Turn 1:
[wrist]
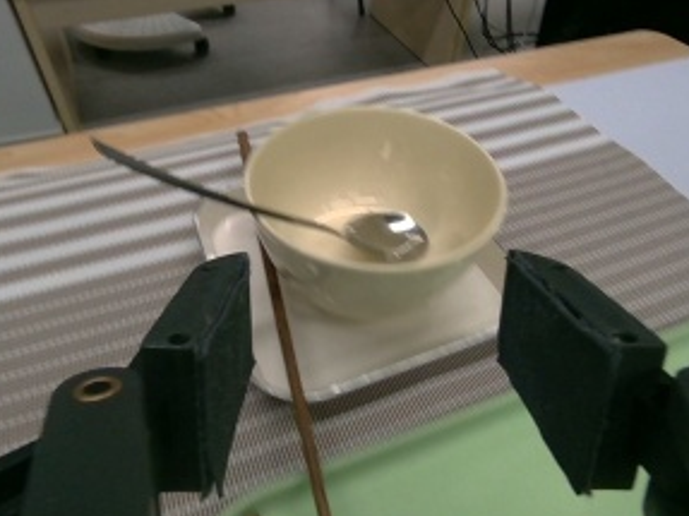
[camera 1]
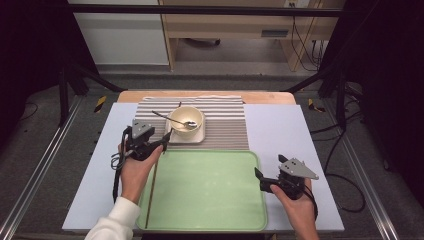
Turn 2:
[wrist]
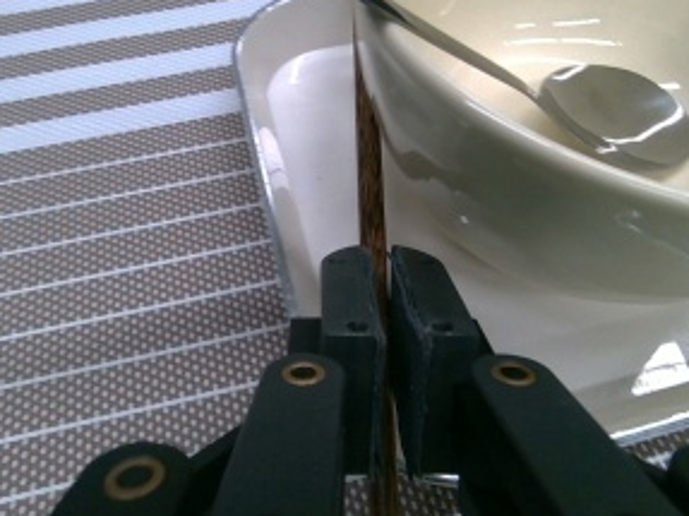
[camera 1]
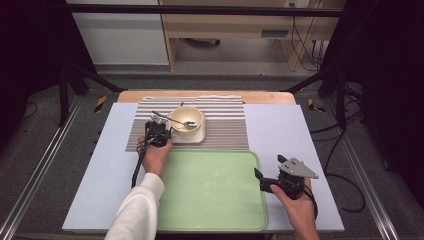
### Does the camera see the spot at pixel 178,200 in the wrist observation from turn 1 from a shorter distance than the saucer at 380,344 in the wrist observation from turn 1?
Nope.

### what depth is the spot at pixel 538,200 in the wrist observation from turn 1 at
34.2 centimetres, roughly.

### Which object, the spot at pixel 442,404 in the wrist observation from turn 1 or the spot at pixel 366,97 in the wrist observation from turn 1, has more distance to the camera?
It's the spot at pixel 366,97 in the wrist observation from turn 1.

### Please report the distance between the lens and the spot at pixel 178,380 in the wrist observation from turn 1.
The camera is 7.1 centimetres from the spot at pixel 178,380 in the wrist observation from turn 1.

